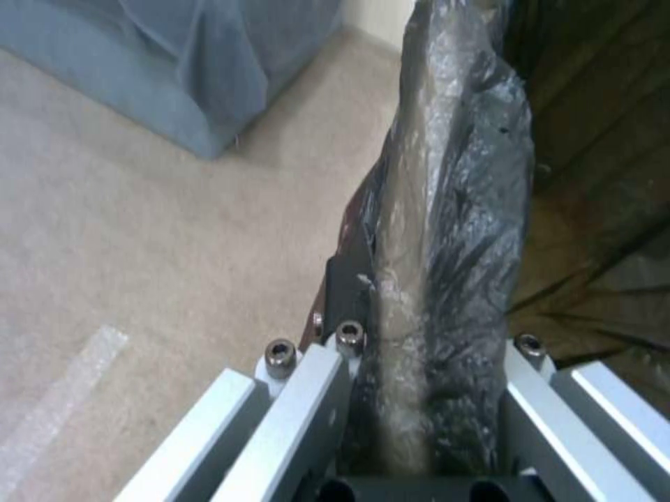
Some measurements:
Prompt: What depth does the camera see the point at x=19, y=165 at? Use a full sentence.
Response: From the viewpoint of this photo, the point at x=19, y=165 is 64 cm away.

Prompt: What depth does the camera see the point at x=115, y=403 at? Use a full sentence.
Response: From the viewpoint of this photo, the point at x=115, y=403 is 46 cm away.

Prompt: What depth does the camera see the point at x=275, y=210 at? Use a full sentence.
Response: From the viewpoint of this photo, the point at x=275, y=210 is 71 cm away.

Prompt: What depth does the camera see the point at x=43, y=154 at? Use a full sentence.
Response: From the viewpoint of this photo, the point at x=43, y=154 is 66 cm away.

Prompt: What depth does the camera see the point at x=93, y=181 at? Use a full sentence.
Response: From the viewpoint of this photo, the point at x=93, y=181 is 65 cm away.

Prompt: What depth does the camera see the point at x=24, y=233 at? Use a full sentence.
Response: From the viewpoint of this photo, the point at x=24, y=233 is 56 cm away.

